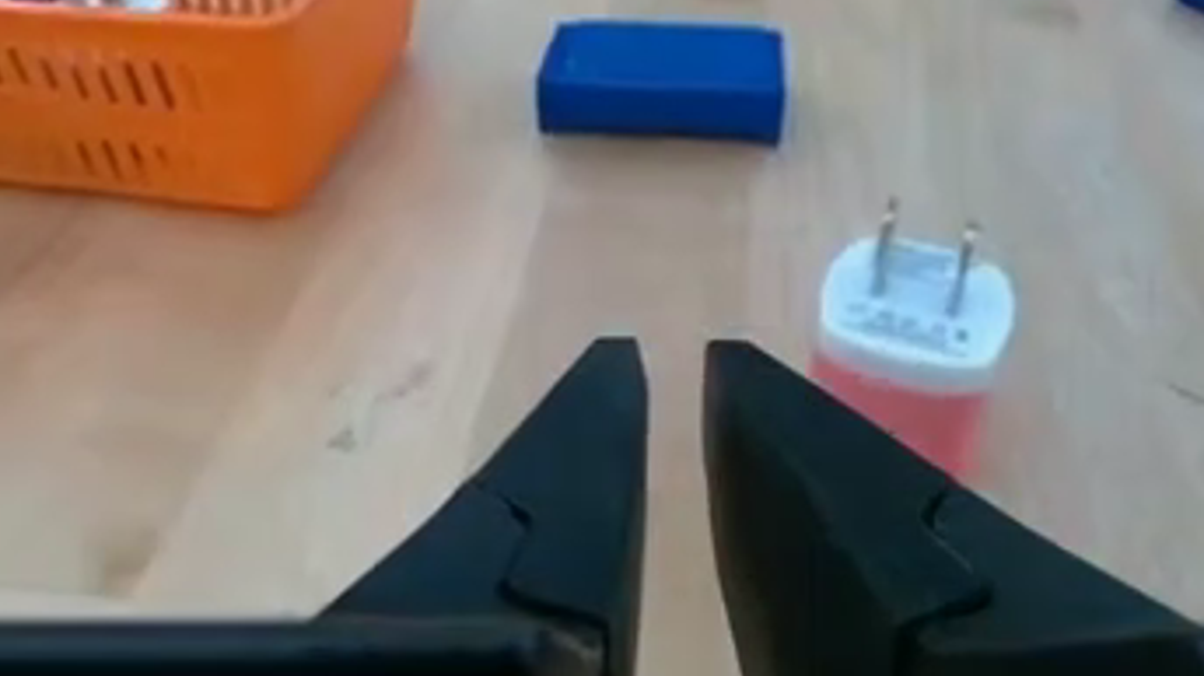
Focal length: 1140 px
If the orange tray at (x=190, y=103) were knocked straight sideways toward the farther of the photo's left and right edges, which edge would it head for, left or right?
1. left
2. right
2
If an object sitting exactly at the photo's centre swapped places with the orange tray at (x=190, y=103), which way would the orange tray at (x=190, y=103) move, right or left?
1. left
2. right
2
